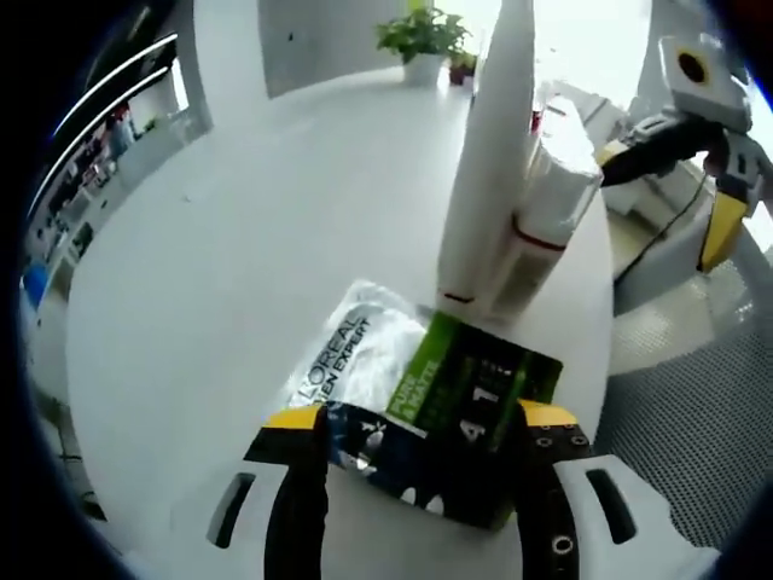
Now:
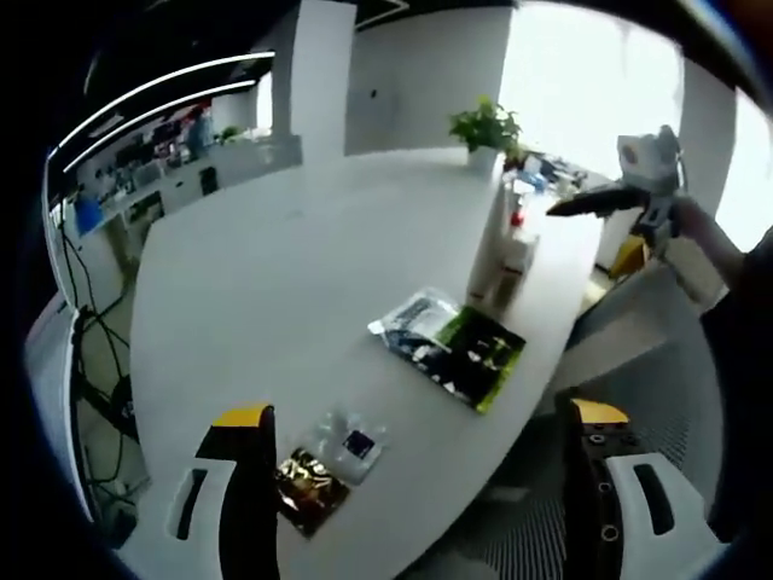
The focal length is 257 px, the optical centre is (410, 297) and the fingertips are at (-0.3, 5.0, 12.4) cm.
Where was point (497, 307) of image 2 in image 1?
[500, 310]
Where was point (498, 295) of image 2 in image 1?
[505, 290]
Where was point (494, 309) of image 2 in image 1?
[495, 315]
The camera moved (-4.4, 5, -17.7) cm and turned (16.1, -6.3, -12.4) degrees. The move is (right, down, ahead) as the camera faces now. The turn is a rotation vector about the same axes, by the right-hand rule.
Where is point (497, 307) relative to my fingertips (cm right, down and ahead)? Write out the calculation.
Same point in image 1: (500, 310)
Lens distortion: small
Without the rotation = (500, 310) rotated by (-16.1, 6.3, 12.4) degrees = (527, 413)
Disparity in y = 413 - 307 = 106 px
Pixels from centre = 413 - 297 = 116 px
Depth = (focal length * move down - pixels from centre * move ahead) / disparity = (257 * 5 - 116 * (-17.7)) / 106 = (1285 - (-2053.2)) / 106 = 3338.2 / 106 = 31.5 cm
Right of the camera ≈ 11.0 cm
Down from the camera ≈ 1.2 cm
From the fingertips = (right, down, depth) - fingertips = (11.0, 1.2, 31.5) - (-0.3, 5.0, 12.4) = (11.3, -3.8, 19.1) cm
Between the fingers? no
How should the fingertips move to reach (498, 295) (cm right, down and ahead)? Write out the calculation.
Same point in image 1: (505, 290)
Lens distortion: small
Without the rotation = (505, 290) rotated by (-16.1, 6.3, 12.4) degrees = (535, 391)
Disparity in y = 391 - 295 = 96 px
Pixels from centre = 391 - 297 = 94 px
Depth = (focal length * move down - pixels from centre * move ahead) / disparity = (257 * 5 - 94 * (-17.7)) / 96 = (1285 - (-1663.8)) / 96 = 2948.8 / 96 = 30.7 cm
Right of the camera ≈ 10.8 cm
Down from the camera ≈ -0.3 cm
From the fingertips = (right, down, depth) - fingertips = (10.8, -0.3, 30.7) - (-0.3, 5.0, 12.4) = (11.1, -5.3, 18.3) cm
Between the fingers? no
